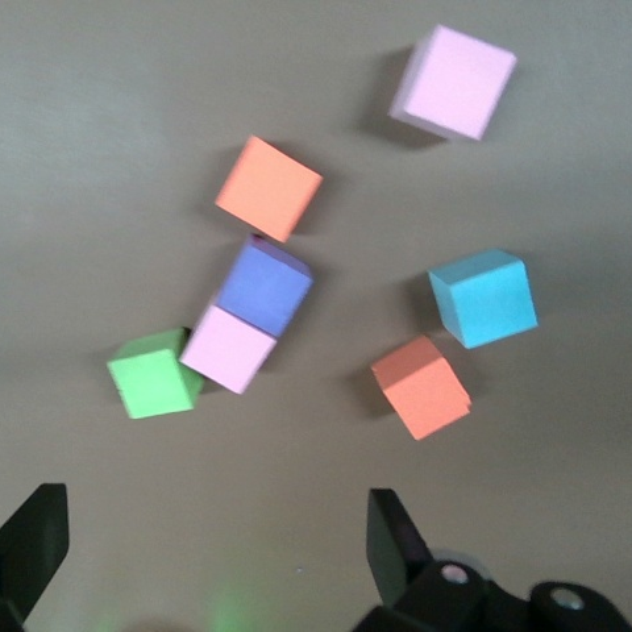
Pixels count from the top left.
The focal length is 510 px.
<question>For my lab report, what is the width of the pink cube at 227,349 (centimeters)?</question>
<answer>about 6 cm</answer>
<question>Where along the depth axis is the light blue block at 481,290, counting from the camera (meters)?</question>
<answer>about 0.41 m</answer>
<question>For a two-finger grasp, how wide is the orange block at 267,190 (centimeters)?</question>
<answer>about 6 cm</answer>
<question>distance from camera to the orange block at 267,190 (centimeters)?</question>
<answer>about 40 cm</answer>
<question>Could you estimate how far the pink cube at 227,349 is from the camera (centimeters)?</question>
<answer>about 43 cm</answer>
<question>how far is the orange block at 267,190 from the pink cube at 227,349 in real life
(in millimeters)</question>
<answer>about 136 mm</answer>
